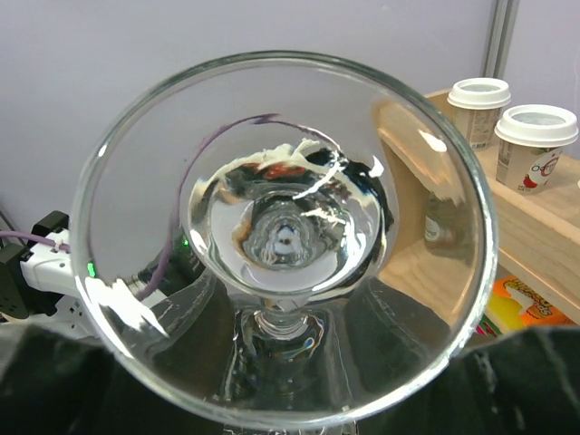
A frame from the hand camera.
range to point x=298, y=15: 60 cm
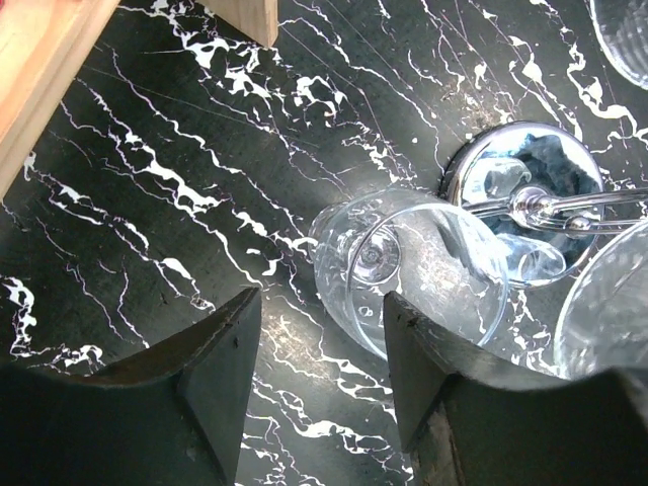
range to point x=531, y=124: 33 cm
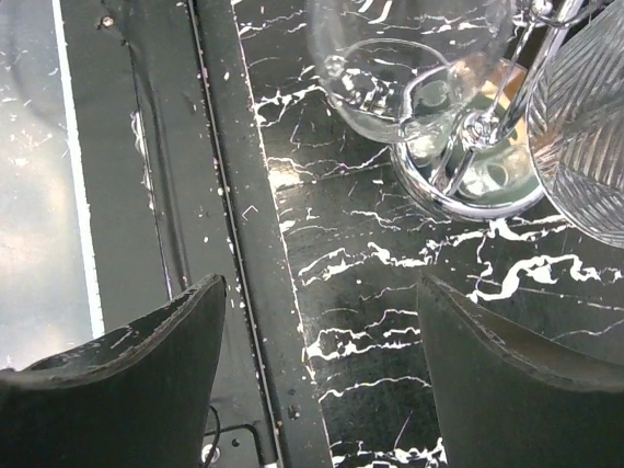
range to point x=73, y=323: 37 cm
